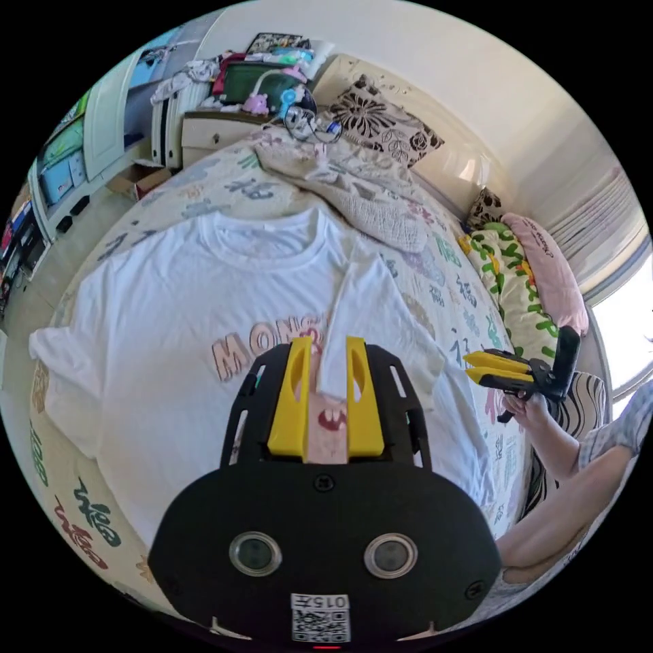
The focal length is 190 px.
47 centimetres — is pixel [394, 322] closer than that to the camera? yes
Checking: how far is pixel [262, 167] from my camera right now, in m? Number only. 0.360
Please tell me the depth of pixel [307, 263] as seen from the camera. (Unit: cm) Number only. 26.7
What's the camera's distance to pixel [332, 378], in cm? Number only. 22.0
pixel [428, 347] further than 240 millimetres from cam yes
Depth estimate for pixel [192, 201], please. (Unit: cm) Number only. 24.1
